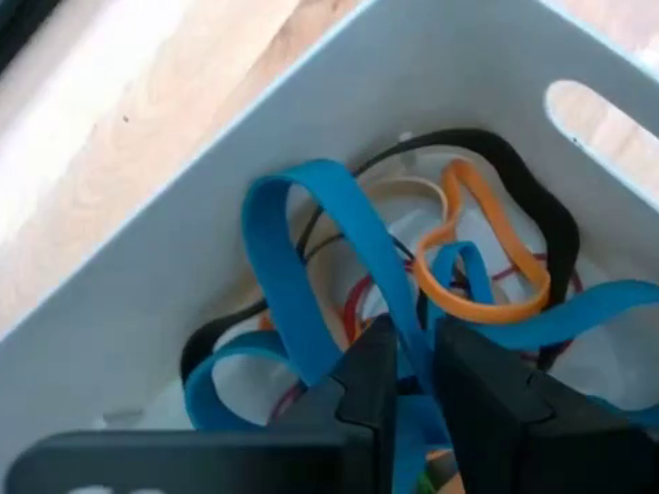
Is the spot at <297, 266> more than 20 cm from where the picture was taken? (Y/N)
N
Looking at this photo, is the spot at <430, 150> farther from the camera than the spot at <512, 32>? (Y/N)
Y
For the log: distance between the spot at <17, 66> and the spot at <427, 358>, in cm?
around 24.4 cm
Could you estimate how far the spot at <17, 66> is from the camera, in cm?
around 23.0 cm
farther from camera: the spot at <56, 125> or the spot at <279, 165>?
the spot at <56, 125>
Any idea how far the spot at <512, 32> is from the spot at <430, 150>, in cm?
around 6.4 cm
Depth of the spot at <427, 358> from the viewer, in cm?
around 10.4 cm
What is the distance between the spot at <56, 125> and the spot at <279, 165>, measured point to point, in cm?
around 15.1 cm
